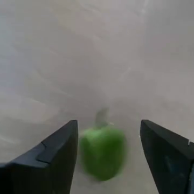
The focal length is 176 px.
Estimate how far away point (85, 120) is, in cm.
13.7
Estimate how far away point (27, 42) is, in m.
0.14
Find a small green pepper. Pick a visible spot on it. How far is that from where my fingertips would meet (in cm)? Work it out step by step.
Where the fingertips would meet: at (112, 127), depth ≈ 10.9 cm
Small green pepper: at (103, 151), depth ≈ 13.5 cm
Ahead = object depth − fingertip depth = 13.5 − 10.9 = 2.6 cm
Right of the fingertips ≈ -0.5 cm
Down from the fingertips ≈ 2.3 cm
Straight-line distance = √(ahead² + right² + down²) = √(2.6² + (-0.5)² + 2.3²) = 3.5 cm
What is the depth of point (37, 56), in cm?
13.9
